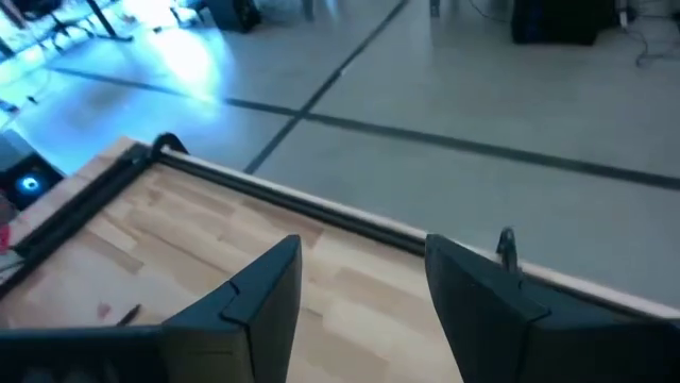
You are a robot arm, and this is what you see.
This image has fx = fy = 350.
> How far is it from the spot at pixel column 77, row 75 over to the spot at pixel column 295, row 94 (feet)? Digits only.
9.2
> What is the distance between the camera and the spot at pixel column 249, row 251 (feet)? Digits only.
1.8
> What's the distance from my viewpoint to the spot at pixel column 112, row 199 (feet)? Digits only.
2.3
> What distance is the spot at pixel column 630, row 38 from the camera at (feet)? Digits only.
7.4
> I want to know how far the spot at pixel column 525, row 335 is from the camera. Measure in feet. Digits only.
0.2
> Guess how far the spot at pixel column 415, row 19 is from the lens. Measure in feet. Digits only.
10.0
